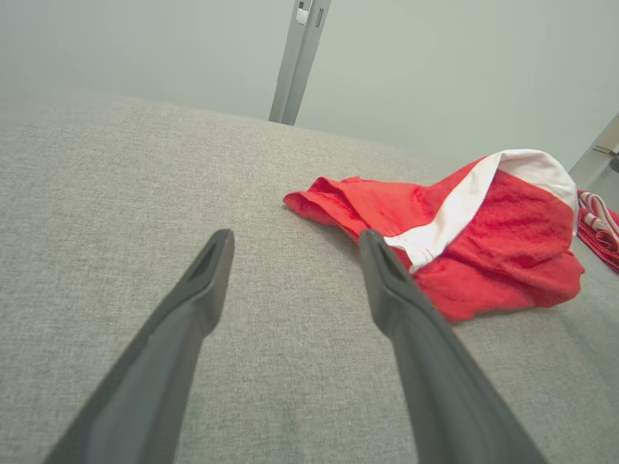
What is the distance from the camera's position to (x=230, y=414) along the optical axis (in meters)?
0.149

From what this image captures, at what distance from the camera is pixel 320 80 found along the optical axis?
2.364 feet

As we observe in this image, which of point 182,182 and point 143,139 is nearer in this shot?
point 182,182

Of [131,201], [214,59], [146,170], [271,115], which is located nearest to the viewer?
[131,201]

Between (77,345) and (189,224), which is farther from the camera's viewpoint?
(189,224)

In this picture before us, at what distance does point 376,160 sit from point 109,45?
566 millimetres

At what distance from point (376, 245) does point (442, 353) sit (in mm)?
37

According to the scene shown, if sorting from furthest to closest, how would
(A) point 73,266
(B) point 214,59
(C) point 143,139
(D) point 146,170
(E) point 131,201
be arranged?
(B) point 214,59 > (C) point 143,139 > (D) point 146,170 > (E) point 131,201 > (A) point 73,266

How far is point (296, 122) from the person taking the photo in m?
0.776

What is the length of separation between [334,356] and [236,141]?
0.814 feet

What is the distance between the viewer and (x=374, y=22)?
2.180 feet

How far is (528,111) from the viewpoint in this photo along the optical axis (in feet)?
2.964

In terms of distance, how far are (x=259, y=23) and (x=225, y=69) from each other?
0.113m

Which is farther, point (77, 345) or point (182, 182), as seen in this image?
point (182, 182)

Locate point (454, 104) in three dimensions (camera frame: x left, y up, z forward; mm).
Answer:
(-380, 336, 836)

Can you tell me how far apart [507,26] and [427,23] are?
209mm

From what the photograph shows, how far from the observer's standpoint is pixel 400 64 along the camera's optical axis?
73.6cm

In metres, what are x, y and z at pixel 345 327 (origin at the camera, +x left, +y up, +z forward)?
(-0.022, -0.059, 0.201)

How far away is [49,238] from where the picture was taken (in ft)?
0.580

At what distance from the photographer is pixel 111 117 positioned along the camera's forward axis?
11.96 inches

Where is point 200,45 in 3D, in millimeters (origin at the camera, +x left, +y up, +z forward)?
(219, 376, 603)

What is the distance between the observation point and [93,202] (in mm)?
207

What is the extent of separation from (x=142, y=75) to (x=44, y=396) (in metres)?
0.667
